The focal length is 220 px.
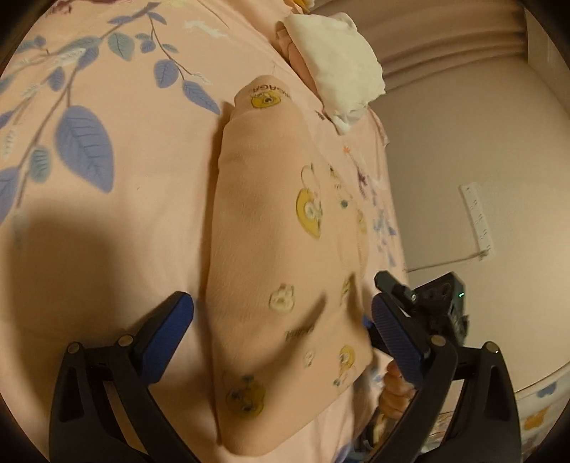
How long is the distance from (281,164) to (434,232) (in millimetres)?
1197

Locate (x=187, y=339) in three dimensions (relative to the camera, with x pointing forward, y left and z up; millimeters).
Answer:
(89, 48, -52)

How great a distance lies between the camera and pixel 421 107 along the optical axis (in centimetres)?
113.3

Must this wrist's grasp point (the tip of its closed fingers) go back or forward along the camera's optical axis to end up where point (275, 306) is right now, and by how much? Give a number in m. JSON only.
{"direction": "back", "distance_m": 0.029}

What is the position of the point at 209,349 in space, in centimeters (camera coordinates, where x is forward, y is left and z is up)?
(9.7, 4.0, -6.1)

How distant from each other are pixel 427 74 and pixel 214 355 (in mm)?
1932

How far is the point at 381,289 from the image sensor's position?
6.82 inches

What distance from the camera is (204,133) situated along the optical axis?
13.6 cm

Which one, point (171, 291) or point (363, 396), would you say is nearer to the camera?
point (171, 291)

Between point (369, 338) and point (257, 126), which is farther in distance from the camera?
point (369, 338)

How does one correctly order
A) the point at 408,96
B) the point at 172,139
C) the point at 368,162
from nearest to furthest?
the point at 172,139 → the point at 368,162 → the point at 408,96

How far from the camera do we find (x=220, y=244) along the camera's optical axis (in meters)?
0.11

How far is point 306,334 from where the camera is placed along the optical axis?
0.12 meters

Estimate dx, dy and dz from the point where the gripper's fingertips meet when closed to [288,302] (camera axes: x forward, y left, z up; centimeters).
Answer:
(-2.4, -0.1, 0.0)

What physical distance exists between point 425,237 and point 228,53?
1.21 meters

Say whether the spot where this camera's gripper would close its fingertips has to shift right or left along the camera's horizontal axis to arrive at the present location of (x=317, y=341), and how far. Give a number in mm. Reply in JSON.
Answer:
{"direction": "right", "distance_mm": 21}

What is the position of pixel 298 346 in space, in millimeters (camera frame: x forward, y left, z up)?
(110, -7, -63)

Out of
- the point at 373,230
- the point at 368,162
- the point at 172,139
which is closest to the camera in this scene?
the point at 172,139

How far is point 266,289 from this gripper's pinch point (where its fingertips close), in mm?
30

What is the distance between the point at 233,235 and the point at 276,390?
8.6 cm

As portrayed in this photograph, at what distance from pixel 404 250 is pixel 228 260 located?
1206mm

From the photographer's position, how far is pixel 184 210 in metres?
0.11

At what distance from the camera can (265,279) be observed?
0.340ft

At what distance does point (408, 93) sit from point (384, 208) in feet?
4.26

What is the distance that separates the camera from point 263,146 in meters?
0.12

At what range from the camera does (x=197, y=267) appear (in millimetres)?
107

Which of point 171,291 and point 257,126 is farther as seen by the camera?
point 257,126
